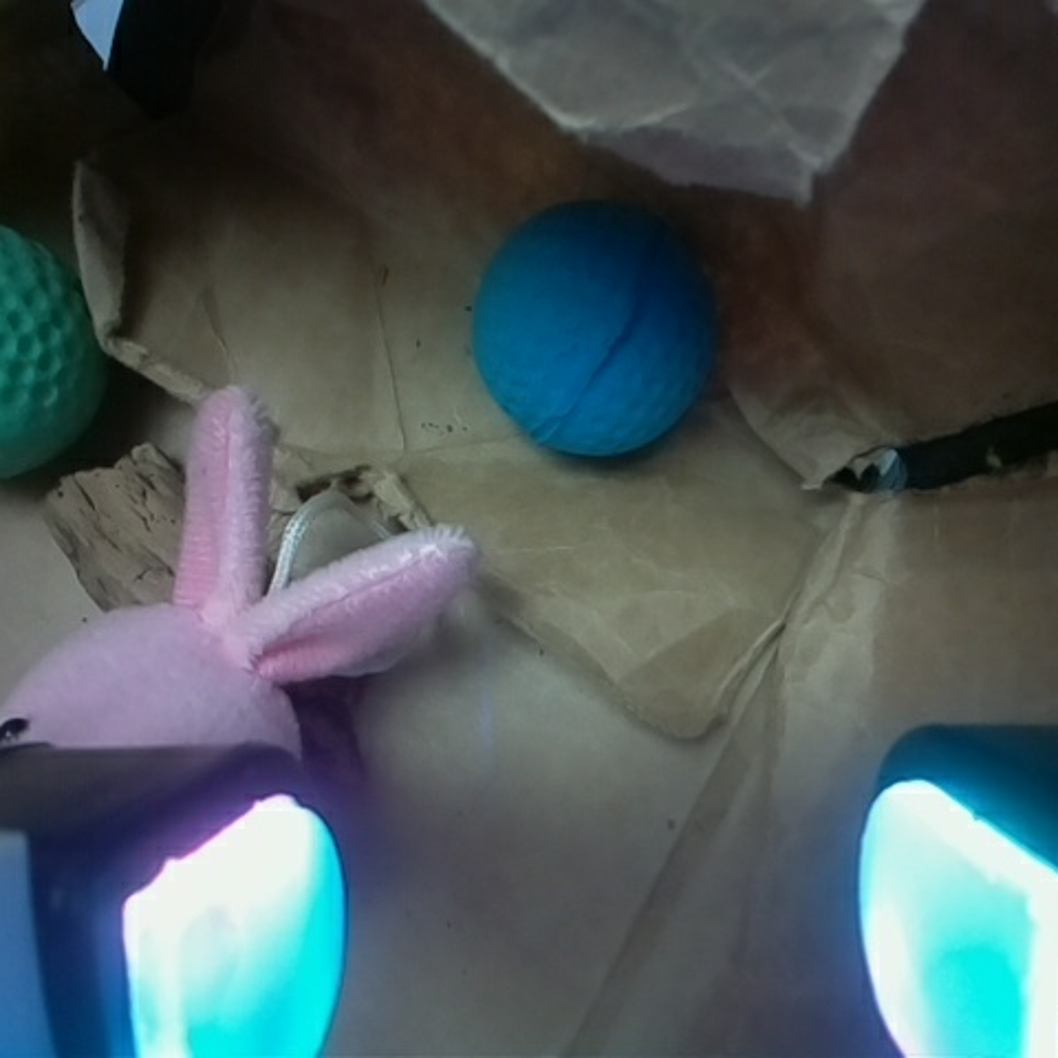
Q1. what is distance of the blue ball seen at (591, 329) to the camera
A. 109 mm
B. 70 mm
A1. A. 109 mm

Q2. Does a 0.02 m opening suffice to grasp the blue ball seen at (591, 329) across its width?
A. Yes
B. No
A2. B. No

